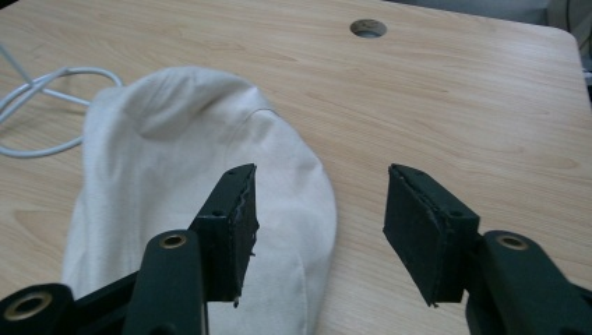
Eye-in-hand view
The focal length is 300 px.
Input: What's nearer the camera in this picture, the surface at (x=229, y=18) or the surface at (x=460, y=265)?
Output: I'd say the surface at (x=460, y=265).
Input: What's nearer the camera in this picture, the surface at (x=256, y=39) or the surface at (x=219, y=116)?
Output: I'd say the surface at (x=219, y=116).
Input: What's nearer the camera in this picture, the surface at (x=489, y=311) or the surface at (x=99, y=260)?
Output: I'd say the surface at (x=489, y=311).
